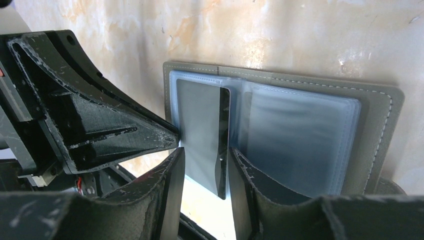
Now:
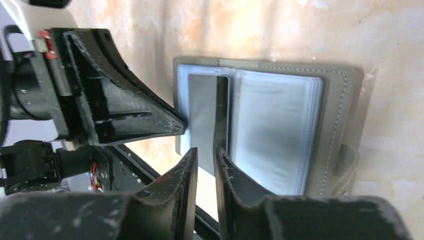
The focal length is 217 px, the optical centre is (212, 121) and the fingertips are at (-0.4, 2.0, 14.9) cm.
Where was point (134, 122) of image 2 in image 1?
[117, 140]
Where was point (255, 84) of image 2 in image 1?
[270, 102]
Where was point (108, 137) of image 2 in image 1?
[88, 162]
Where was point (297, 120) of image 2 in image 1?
[326, 149]
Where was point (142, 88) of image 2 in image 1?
[122, 99]
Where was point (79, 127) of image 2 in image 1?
[49, 156]
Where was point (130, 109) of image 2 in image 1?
[111, 126]
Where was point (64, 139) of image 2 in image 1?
[31, 174]
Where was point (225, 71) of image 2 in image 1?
[229, 82]
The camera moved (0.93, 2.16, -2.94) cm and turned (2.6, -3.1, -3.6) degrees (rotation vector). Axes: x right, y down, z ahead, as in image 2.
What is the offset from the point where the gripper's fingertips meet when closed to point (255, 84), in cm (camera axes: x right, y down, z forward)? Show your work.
Same point in image 1: (270, 102)
Lens distortion: small
Without the rotation = (270, 102) rotated by (-2.6, 3.1, 3.6) degrees = (283, 116)
Disparity in y = 116 - 84 = 32 px
Pixels from centre = 116 - 121 = -5 px
Depth = (focal length * move down - pixels from centre * move ahead) / disparity = (217 * 2.16 - (-5) * (-2.94)) / 32 = (468.72 - 14.7) / 32 = 454.02 / 32 = 14.2 cm
Right of the camera = (x - centre x) * depth / focal length = (255 - 212) * 14.2 / 217 = 2.8 cm
Down from the camera = (y - centre y) * depth / focal length = (84 - 121) * 14.2 / 217 = -2.4 cm
From the fingertips = (right, down, depth) - fingertips = (2.8, -2.4, 14.2) - (-0.4, 2.0, 14.9) = (3.2, -4.4, -0.7) cm
Between the fingers? no
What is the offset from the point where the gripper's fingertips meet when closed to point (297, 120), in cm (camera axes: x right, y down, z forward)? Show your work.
Same point in image 1: (326, 149)
Lens distortion: small
Without the rotation = (326, 149) rotated by (-2.6, 3.1, 3.6) degrees = (340, 168)
Disparity in y = 168 - 120 = 48 px
Pixels from centre = 168 - 121 = 47 px
Depth = (focal length * move down - pixels from centre * move ahead) / disparity = (217 * 2.16 - 47 * (-2.94)) / 48 = (468.72 - (-138.18)) / 48 = 606.9 / 48 = 12.6 cm
Right of the camera = (x - centre x) * depth / focal length = (297 - 212) * 12.6 / 217 = 4.9 cm
Down from the camera = (y - centre y) * depth / focal length = (120 - 121) * 12.6 / 217 = -0.1 cm
From the fingertips = (right, down, depth) - fingertips = (4.9, -0.1, 12.6) - (-0.4, 2.0, 14.9) = (5.3, -2.1, -2.3) cm
Between the fingers? no
